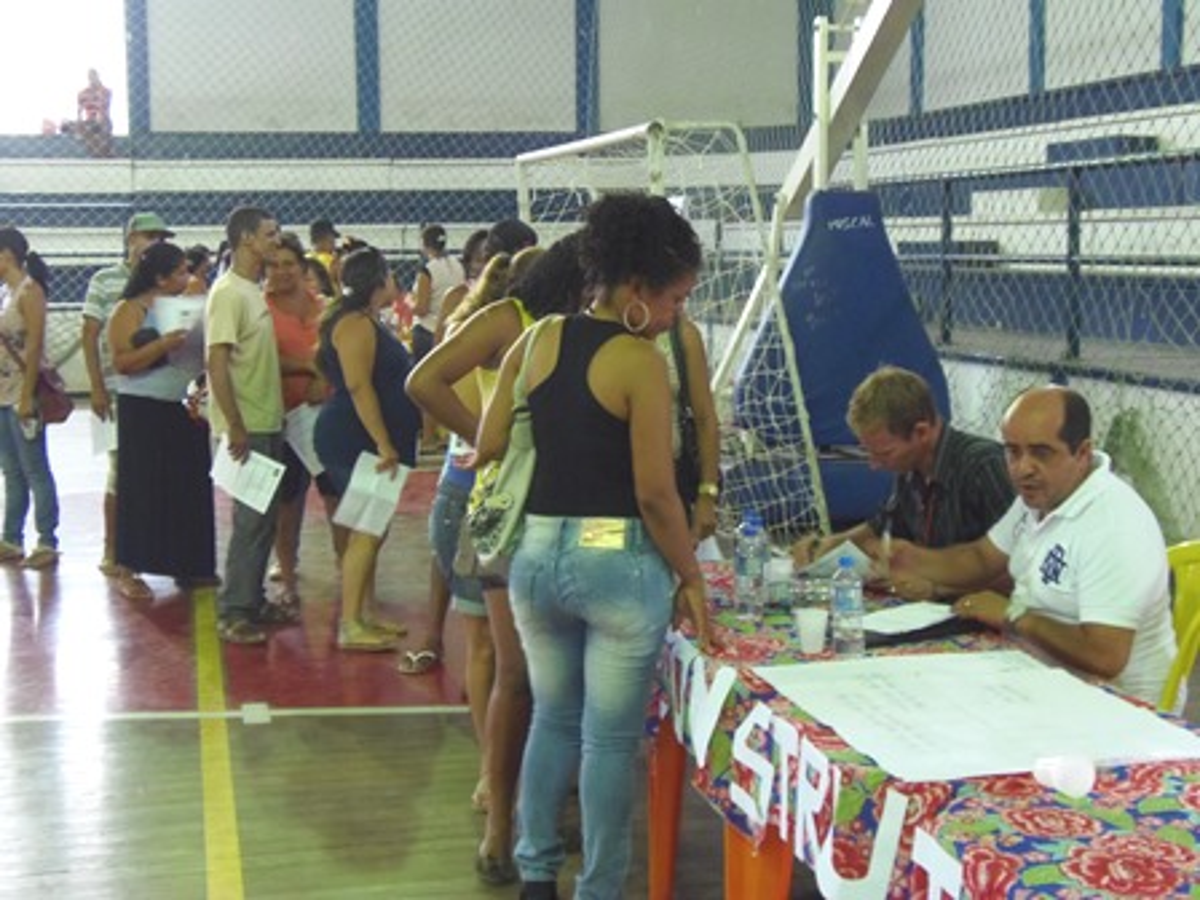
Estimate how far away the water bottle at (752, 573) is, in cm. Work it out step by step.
Endpoints: (753, 511), (747, 618)
Real span ≈ 23.2 cm
Apparent span = √((753 - 747)² + (618 - 511)²) = 107 px
Focal length ≈ 1700 px
Depth = focal length · real span / apparent span = 1700 · 23.2 / 107 = 368.6 cm
